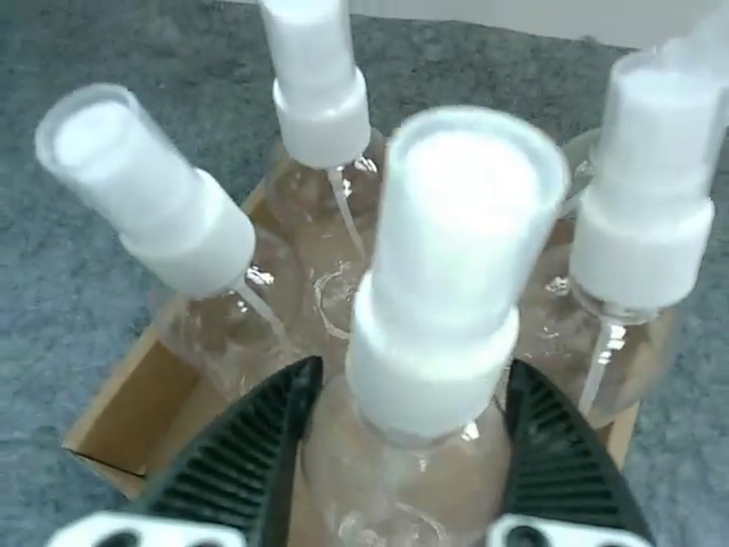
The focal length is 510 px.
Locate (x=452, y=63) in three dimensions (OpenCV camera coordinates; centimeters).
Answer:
(4.2, -12.0, 29.2)

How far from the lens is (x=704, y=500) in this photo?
0.593ft

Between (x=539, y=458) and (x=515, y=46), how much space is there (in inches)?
10.56

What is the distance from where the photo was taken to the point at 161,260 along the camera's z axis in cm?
9.7

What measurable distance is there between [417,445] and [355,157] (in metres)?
0.076

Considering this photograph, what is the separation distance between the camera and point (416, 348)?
0.219 ft

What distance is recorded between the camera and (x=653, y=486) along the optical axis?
0.604ft

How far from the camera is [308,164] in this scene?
0.131 metres

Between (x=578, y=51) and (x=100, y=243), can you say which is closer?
(x=100, y=243)

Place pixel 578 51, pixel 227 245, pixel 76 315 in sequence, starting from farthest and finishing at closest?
pixel 578 51 → pixel 76 315 → pixel 227 245

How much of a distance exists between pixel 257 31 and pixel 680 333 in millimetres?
283

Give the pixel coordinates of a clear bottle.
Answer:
(440,456)

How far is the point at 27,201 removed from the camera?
0.858ft

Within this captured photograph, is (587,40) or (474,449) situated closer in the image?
(474,449)

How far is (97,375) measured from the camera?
0.703 ft

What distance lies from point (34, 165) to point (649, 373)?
0.300 metres

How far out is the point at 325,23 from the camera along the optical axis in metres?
0.102

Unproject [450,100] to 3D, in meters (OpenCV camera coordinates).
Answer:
(0.039, -0.094, 0.279)
